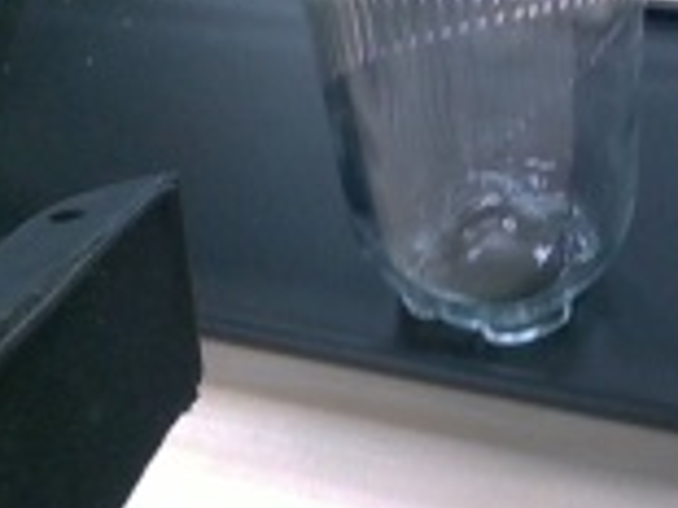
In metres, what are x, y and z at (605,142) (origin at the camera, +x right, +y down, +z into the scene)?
(0.062, -0.026, 0.214)

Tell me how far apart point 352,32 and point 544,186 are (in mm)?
57

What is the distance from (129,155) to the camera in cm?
35.4

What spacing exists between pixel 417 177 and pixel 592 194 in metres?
0.04

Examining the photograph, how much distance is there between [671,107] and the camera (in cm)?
32.3

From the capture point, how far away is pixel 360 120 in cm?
21.5

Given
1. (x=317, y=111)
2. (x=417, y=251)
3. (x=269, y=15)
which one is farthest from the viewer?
(x=269, y=15)

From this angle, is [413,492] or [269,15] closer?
[413,492]

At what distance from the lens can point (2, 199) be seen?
348 mm

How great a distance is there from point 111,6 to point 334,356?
23.5 centimetres

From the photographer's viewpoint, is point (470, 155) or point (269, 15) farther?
point (269, 15)

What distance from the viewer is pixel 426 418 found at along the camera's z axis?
267 mm

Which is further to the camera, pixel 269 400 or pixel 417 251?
pixel 269 400

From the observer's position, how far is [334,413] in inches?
10.83

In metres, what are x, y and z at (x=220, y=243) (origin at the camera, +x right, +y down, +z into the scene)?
(-0.035, -0.004, 0.314)

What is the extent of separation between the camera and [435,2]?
7.13 inches

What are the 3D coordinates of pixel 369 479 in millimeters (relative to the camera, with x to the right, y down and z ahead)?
(9, 58, 258)

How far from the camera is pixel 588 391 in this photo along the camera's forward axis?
240 mm

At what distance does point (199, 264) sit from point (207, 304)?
0.02 m

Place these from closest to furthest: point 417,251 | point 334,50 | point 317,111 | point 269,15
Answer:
point 334,50 < point 417,251 < point 317,111 < point 269,15

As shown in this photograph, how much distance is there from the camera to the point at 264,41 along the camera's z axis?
39.4 cm

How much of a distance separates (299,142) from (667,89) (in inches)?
5.28

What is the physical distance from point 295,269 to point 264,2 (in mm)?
165
